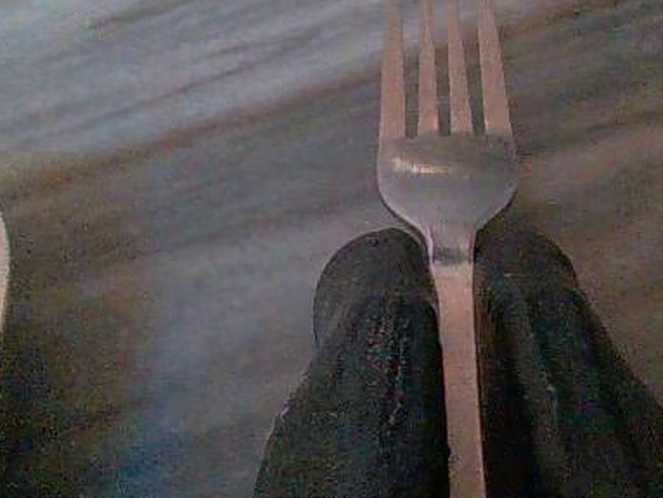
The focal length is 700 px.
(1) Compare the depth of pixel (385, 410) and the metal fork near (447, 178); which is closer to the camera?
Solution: I'd say pixel (385, 410).
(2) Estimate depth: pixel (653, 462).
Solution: That's 0.062 m.
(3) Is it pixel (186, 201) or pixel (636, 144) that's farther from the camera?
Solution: Pixel (186, 201) is further away.
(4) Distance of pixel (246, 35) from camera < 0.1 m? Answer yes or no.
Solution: no
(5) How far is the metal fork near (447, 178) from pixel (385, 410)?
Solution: It comes to 0.063 m.
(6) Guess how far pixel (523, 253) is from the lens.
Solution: 0.095 m.
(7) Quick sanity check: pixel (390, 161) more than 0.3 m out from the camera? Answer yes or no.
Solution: no
